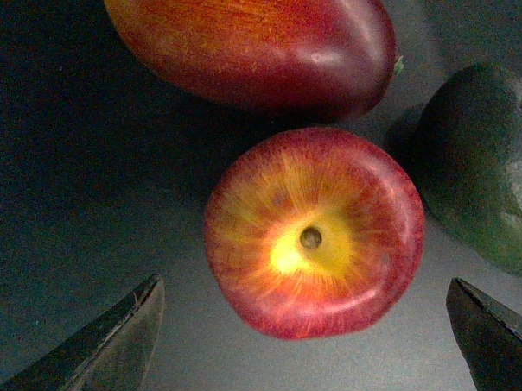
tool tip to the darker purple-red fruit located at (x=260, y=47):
71 mm.
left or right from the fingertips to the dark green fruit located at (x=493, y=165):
Right.
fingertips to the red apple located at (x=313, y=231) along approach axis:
8 mm.
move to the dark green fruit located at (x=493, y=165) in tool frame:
Right 66 mm, then up 25 mm, then forward 34 mm.
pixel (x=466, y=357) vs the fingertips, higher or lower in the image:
Lower.
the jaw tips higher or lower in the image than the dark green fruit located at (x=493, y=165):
Lower.
